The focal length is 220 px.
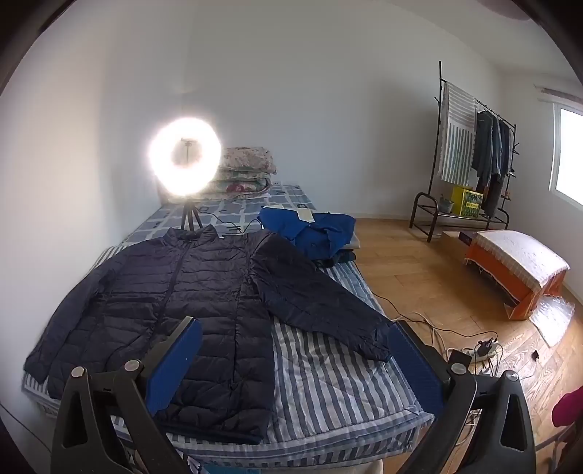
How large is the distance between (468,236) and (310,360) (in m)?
1.771

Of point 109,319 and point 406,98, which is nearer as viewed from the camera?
point 109,319

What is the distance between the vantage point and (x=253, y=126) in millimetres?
1624

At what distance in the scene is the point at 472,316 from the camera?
2.958 ft

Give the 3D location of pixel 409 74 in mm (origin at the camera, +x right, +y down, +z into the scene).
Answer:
(1133, -1704, 1446)

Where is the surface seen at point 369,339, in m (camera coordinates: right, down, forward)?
(0.162, 0.190, 0.429)

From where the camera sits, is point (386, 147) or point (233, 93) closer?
point (233, 93)

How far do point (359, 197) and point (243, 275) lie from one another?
67.65 inches

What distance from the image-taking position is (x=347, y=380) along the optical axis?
0.359 m

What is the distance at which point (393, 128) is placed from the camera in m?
1.726

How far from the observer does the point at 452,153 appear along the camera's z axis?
4.953ft

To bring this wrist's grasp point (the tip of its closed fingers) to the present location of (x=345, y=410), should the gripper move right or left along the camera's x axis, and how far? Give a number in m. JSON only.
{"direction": "right", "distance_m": 0.088}

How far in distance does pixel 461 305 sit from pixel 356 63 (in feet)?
6.747

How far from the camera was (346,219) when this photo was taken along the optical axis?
2.432 feet

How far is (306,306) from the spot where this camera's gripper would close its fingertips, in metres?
0.397

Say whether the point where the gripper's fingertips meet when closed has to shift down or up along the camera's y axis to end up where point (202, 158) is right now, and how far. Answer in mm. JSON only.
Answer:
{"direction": "up", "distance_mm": 406}

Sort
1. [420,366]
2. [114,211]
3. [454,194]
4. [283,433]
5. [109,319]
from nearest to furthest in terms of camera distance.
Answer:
1. [420,366]
2. [283,433]
3. [109,319]
4. [114,211]
5. [454,194]

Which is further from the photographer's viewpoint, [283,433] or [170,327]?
[170,327]

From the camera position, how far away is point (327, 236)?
68.4cm

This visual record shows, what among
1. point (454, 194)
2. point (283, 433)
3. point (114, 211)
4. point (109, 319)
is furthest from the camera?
point (454, 194)

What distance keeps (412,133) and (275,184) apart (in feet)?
4.738

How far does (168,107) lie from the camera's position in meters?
1.169

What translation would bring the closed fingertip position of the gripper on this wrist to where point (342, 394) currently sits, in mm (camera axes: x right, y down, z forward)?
(87, 221, 203)

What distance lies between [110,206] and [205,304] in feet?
2.466

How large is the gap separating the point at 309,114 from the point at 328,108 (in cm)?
17.2

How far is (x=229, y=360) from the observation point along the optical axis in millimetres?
370

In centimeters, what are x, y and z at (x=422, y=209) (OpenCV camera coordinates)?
(121.3, -38.2, 182.4)
